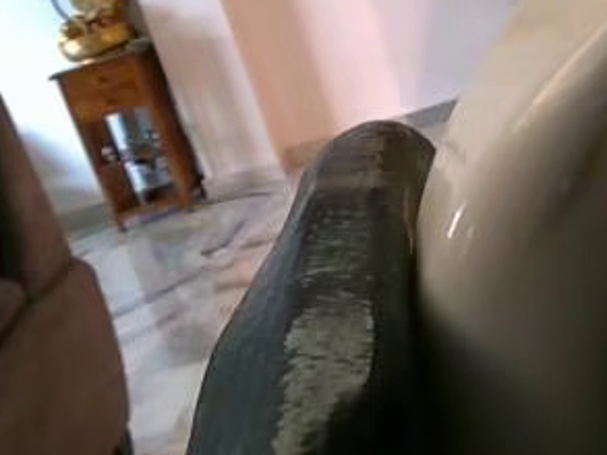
From the camera, how far is the spot at pixel column 496, row 280 in millimetres? -> approximately 64 mm
So how far away from us is the spot at pixel column 523, row 226 in this picture in millimetres? -> approximately 61 mm
Judge whether the spot at pixel column 539, row 365 lies more than 100 mm away from the camera. -> nope
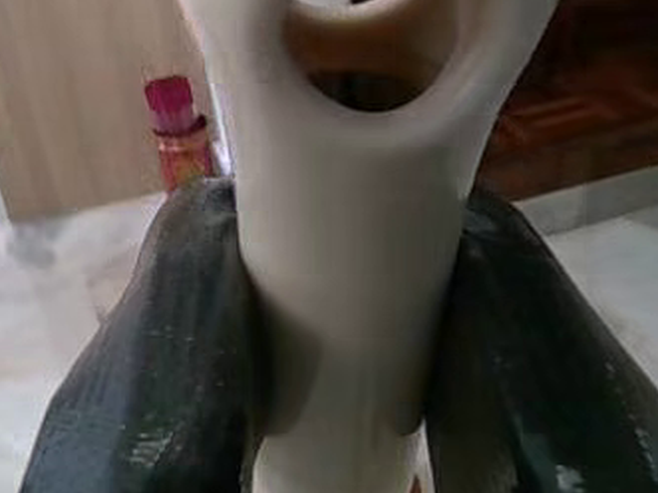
From the camera, how far is the spot at pixel column 344, row 325 in millimetres? -> approximately 75 mm
So how far away from us is the spot at pixel column 398, row 34 in this picture in millimetres? -> approximately 68 mm
Judge whether the spot at pixel column 412, row 338 lies more than 40 mm away from the camera. -> yep
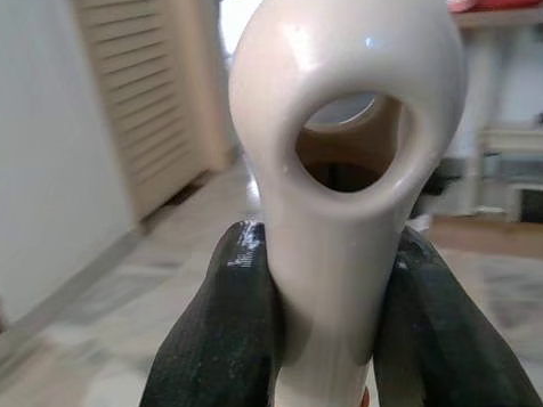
From the camera, how far is the spot at pixel column 274, row 211 in millimetres? -> approximately 68 mm
So how far away from us is the spot at pixel column 507, row 347 in this picture in millimetres? -> approximately 69 mm
Judge whether the spot at pixel column 346, row 237 lies more than 90 mm away from the camera. -> nope
